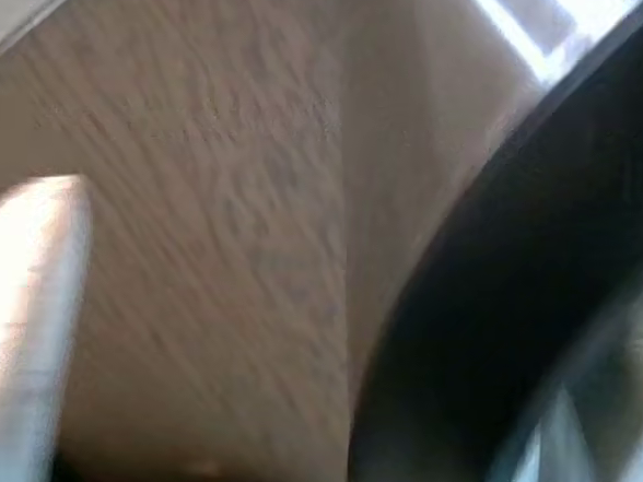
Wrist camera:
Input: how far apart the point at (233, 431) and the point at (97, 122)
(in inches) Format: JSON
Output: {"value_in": 11.2}
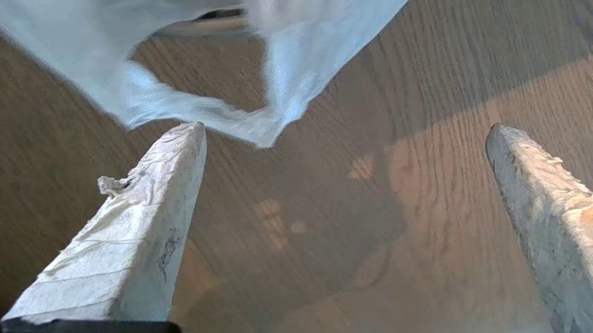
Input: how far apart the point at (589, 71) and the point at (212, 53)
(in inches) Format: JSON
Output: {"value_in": 18.2}
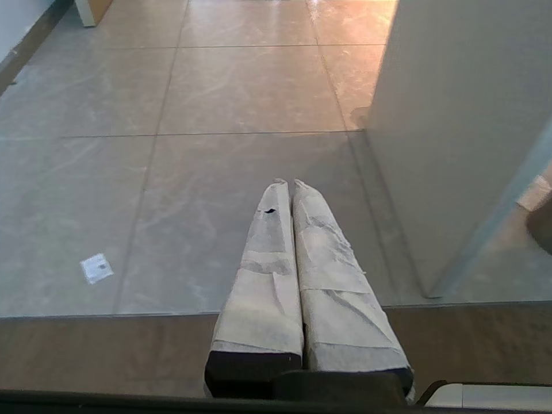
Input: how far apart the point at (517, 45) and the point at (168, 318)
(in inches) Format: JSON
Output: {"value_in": 30.3}
